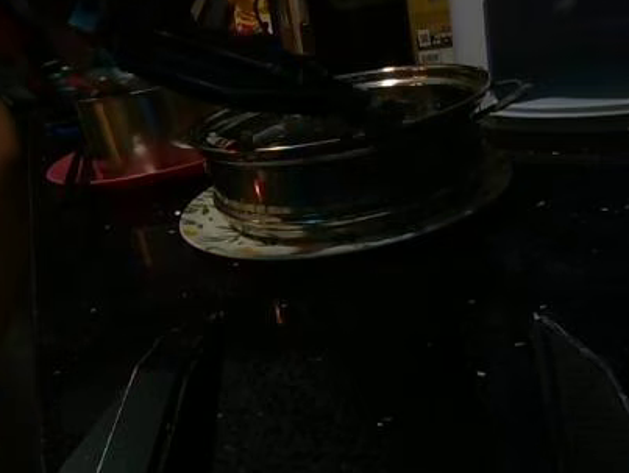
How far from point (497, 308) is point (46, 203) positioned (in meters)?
0.39

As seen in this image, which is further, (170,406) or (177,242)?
(177,242)

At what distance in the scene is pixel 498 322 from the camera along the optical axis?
23.7 cm

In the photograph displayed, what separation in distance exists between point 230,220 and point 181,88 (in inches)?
4.67

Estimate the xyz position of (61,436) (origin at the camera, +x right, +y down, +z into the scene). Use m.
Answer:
(-0.086, 0.068, 0.219)

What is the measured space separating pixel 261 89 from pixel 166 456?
0.21m

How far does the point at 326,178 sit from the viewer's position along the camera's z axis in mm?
304

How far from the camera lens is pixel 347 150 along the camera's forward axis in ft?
0.97

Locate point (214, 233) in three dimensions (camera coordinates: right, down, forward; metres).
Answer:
(-0.055, -0.003, 0.355)

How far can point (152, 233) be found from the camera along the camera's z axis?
1.321 feet

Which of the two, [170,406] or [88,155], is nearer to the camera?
[170,406]

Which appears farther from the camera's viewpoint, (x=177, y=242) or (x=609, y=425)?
(x=177, y=242)

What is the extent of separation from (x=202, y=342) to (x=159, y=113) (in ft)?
1.36

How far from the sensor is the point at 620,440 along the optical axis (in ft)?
0.25

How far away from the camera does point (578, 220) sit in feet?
1.02

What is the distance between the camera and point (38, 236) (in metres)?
0.44

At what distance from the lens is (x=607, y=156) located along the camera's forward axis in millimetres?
387
